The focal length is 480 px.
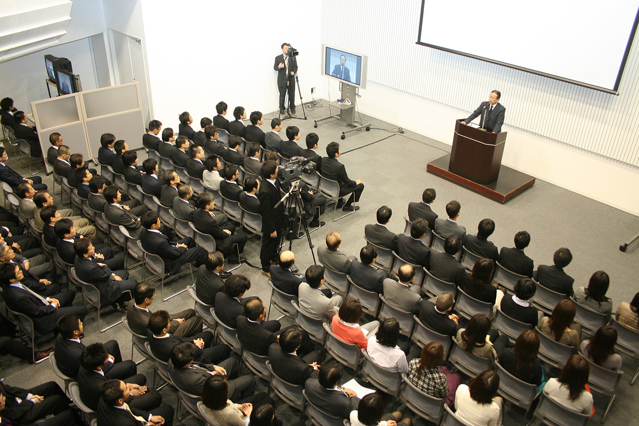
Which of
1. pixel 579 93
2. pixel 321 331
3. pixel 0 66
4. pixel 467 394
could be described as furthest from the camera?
pixel 0 66

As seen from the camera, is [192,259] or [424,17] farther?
[424,17]

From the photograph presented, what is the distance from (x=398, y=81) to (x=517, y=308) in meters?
7.22

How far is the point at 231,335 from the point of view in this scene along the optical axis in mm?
4484

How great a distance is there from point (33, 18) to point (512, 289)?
7417 mm

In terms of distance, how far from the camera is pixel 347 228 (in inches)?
285

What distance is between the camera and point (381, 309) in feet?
16.3

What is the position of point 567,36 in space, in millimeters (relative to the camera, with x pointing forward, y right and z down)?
(7590, 3953, -2813)

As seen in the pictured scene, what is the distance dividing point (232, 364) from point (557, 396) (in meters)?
2.72

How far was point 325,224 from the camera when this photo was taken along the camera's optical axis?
7355 mm

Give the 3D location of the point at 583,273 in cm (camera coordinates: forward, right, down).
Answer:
(635, 352, 80)

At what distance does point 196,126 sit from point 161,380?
6.89m

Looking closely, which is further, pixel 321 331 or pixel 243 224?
pixel 243 224

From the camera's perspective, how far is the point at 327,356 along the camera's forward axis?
498 centimetres

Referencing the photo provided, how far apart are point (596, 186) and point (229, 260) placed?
6232 millimetres

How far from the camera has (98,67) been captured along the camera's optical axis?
10727mm

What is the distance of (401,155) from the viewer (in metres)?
9.55

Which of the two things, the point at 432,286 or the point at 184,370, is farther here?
the point at 432,286

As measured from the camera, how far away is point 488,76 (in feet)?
29.4

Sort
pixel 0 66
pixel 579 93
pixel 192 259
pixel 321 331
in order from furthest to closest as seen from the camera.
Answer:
pixel 0 66 > pixel 579 93 > pixel 192 259 > pixel 321 331

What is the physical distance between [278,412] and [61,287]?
303 cm

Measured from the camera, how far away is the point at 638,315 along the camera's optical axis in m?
4.51

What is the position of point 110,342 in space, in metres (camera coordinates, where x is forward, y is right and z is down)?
(4.47, -1.96, 1.21)
